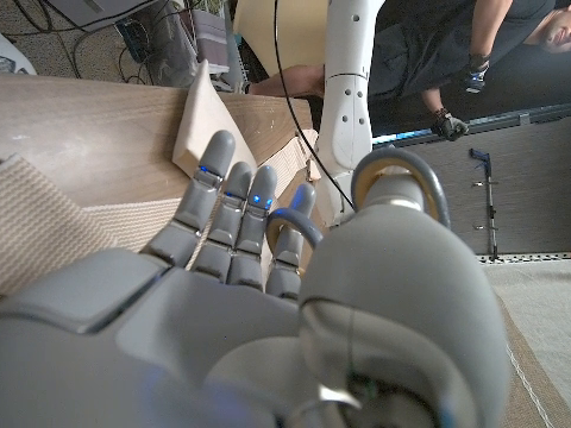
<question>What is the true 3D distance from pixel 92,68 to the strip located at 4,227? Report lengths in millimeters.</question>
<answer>I'd say 1349 millimeters.</answer>
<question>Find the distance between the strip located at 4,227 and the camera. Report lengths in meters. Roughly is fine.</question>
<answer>Somewhere near 0.15 meters.</answer>
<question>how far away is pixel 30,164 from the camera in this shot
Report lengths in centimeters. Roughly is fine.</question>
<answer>16 centimeters from the camera.</answer>
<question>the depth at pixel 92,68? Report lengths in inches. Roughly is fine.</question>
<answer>Pixel 92,68 sits about 46 inches away.</answer>
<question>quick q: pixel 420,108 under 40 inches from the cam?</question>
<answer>No.</answer>
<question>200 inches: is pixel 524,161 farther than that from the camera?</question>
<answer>No.</answer>
